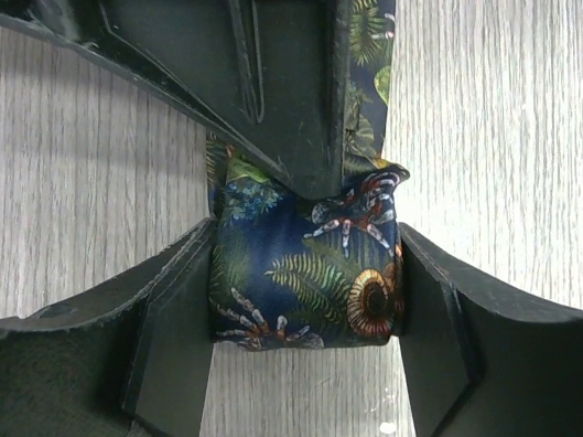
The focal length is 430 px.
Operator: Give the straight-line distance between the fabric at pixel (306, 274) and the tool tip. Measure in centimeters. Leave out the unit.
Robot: 3.5
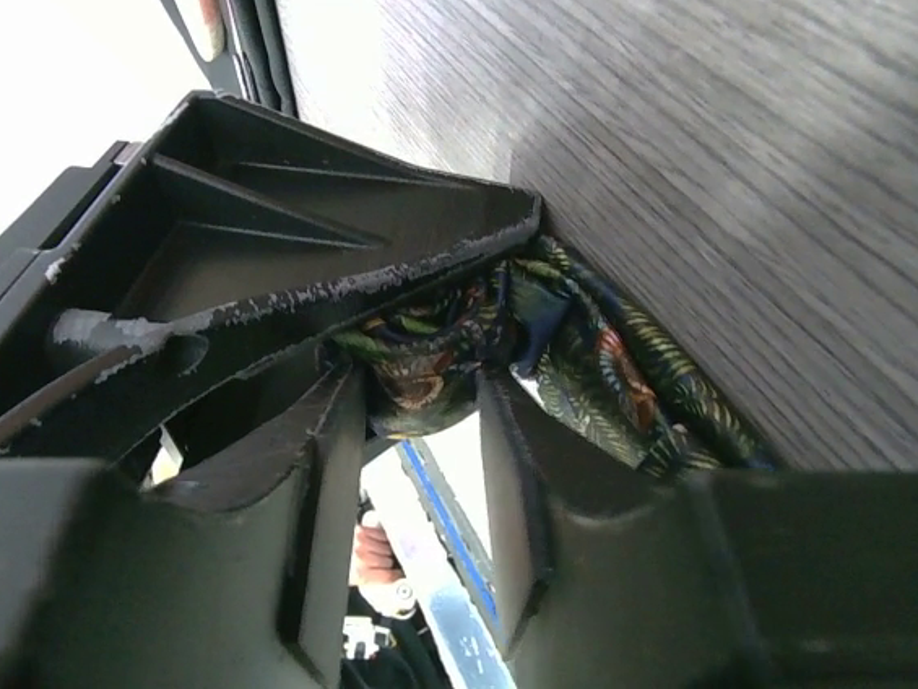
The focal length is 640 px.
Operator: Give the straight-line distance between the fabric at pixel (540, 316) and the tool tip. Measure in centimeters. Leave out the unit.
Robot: 3.1
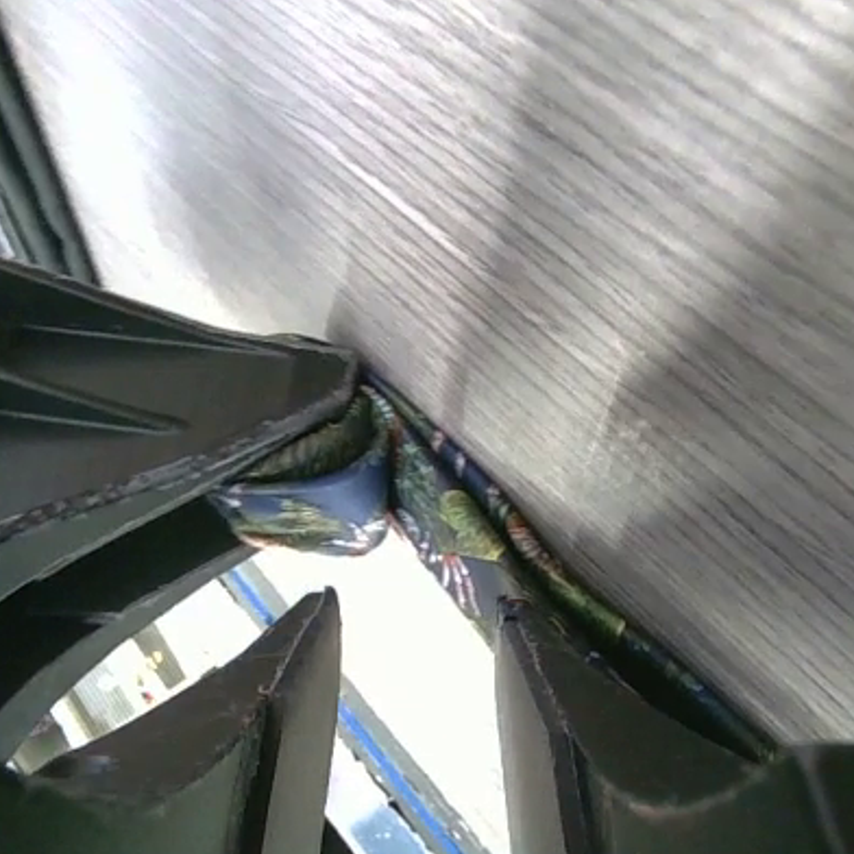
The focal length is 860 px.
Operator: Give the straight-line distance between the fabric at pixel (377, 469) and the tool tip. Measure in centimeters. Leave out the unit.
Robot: 3.7
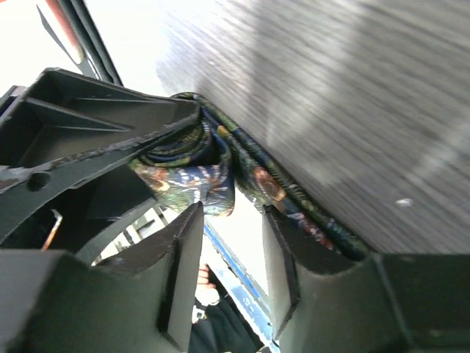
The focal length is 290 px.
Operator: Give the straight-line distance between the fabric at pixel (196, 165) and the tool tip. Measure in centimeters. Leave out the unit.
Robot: 3.0
